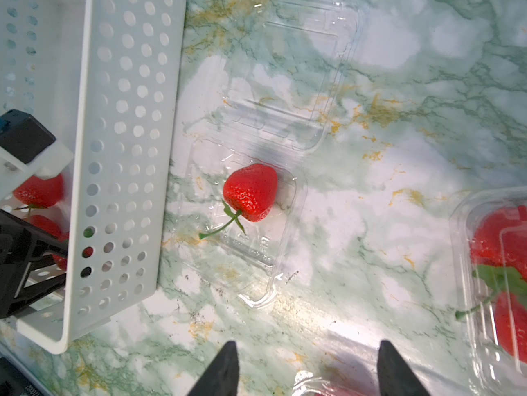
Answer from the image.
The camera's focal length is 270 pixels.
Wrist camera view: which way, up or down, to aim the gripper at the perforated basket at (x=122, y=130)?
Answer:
Up, as the camera sees it.
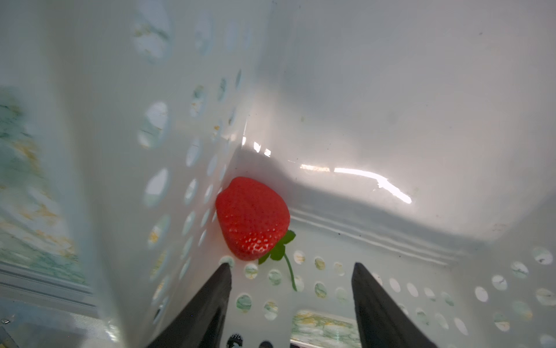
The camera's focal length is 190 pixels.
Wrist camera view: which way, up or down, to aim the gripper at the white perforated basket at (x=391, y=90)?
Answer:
Up, as the camera sees it.
